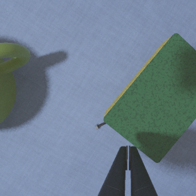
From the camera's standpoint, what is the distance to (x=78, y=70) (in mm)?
185

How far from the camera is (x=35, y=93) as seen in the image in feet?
0.62

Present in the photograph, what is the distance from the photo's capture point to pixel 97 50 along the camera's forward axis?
0.18 metres

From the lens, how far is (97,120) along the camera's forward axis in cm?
18.8

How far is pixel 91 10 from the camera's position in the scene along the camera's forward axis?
0.18 m

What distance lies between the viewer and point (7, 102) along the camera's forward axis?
179 millimetres

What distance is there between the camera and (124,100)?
149 mm

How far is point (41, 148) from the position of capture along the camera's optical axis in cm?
19.5

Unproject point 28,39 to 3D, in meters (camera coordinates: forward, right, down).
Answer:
(0.186, -0.068, -0.059)

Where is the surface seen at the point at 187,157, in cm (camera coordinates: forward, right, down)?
(18.4, 10.3, 6.9)

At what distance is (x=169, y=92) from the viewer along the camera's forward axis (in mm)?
146
